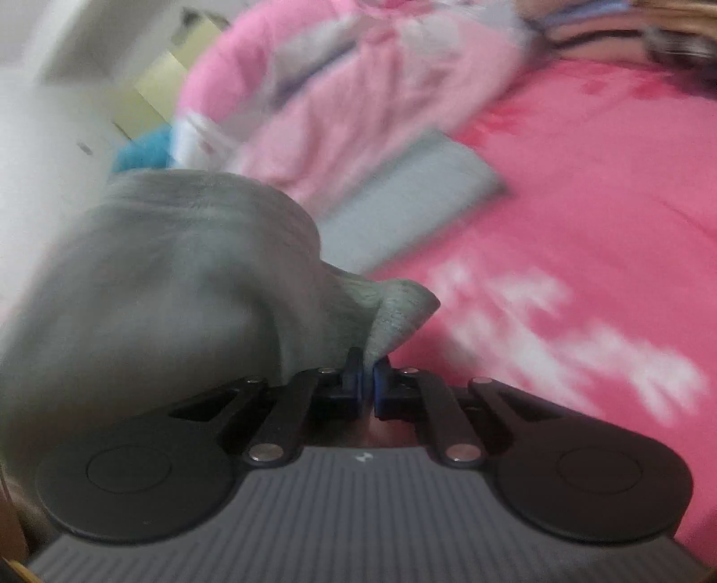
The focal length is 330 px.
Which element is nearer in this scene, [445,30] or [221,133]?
[445,30]

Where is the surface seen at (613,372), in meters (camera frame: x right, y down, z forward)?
(0.098, 0.035, 0.102)

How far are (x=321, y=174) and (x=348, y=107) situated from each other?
0.385 ft

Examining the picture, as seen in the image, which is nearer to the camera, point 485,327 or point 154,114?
point 485,327

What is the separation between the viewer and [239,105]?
0.597m

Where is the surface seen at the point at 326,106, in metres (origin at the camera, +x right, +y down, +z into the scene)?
(-0.061, -0.287, 0.494)

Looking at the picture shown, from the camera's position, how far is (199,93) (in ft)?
1.982

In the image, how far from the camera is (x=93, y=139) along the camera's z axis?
60.24 inches

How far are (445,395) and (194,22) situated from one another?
249.9cm

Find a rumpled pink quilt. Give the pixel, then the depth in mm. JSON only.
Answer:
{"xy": [341, 81], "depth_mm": 470}

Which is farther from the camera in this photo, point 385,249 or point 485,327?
point 385,249

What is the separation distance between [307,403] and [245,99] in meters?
0.697

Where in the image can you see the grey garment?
(179, 287)

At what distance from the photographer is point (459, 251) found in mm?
224

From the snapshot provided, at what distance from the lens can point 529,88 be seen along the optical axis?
0.353 meters

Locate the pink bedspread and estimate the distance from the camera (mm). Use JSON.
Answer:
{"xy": [583, 215], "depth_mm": 166}

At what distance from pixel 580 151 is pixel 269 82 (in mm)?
578

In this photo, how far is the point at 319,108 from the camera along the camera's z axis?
499 millimetres

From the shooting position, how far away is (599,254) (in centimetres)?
14.1

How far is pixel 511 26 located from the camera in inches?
13.78
